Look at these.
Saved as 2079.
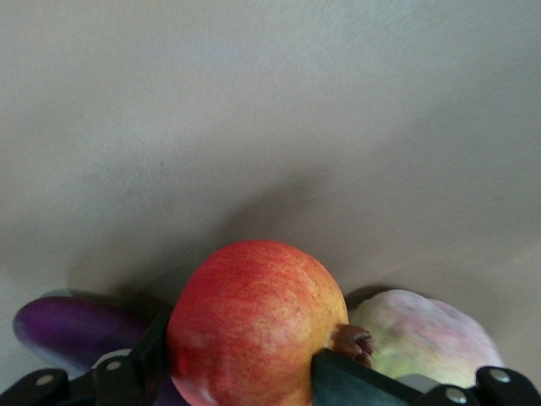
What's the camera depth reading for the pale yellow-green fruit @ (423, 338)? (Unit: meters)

0.148 m or so.

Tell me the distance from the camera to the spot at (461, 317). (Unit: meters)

Looks like 0.160 m.

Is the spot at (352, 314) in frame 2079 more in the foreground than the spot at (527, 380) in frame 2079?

no

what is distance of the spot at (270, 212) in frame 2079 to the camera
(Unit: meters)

Roughly 0.178 m from the viewpoint.

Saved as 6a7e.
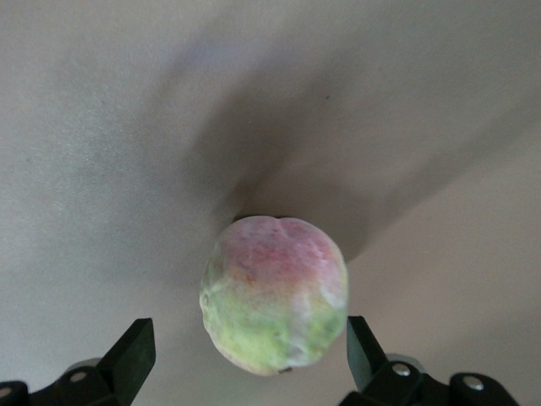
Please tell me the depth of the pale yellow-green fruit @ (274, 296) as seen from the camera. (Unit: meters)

Around 0.160 m.

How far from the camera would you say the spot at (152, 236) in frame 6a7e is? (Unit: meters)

Roughly 0.198 m from the viewpoint.

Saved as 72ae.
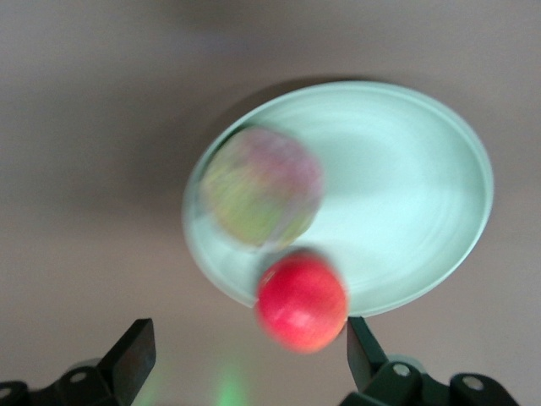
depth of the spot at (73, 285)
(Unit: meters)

Roughly 0.344 m.

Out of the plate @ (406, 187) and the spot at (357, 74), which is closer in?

Looks like the spot at (357, 74).

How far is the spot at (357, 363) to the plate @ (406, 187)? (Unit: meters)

Estimated: 0.156 m.

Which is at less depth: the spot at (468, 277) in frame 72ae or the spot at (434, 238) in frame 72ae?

I'd say the spot at (434, 238) in frame 72ae.

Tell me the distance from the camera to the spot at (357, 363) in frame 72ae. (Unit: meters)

It's roughly 0.130 m from the lens.

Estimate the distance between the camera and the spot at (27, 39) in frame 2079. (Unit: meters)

Approximately 0.155 m.

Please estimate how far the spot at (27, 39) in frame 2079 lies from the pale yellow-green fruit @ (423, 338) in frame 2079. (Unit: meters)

It's about 0.233 m.

